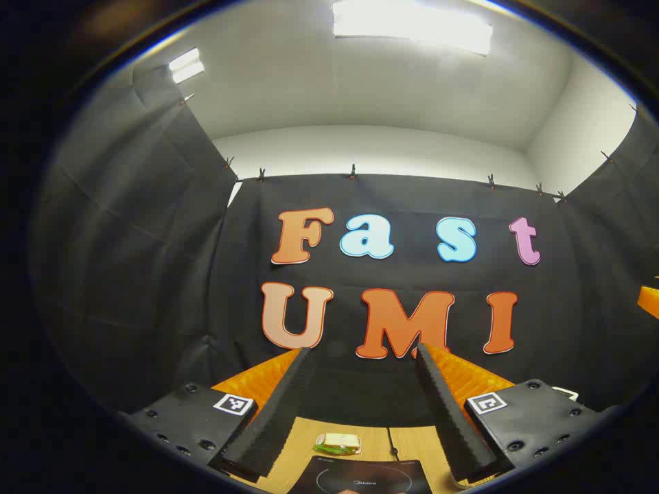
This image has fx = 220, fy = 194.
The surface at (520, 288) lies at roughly 23.0 in from the camera.
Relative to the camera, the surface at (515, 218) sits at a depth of 28.7 in.
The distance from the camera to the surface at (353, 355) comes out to 26.6 in.
